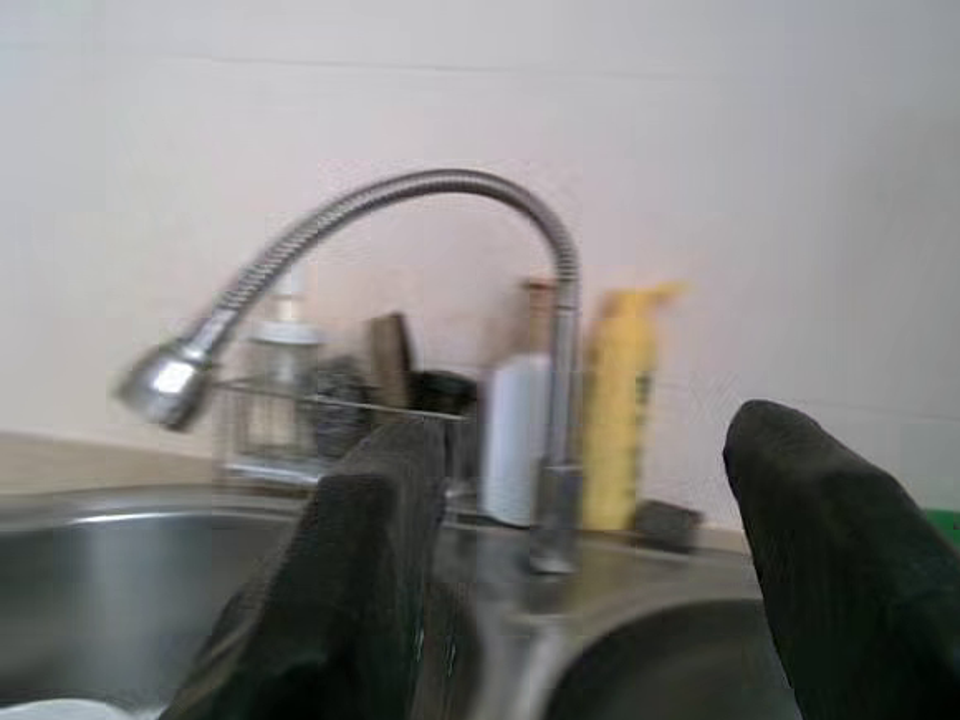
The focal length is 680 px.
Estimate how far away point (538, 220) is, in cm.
42.6
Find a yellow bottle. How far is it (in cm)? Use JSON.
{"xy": [623, 346], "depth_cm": 50.9}
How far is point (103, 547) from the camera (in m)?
0.476
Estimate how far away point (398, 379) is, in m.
0.499
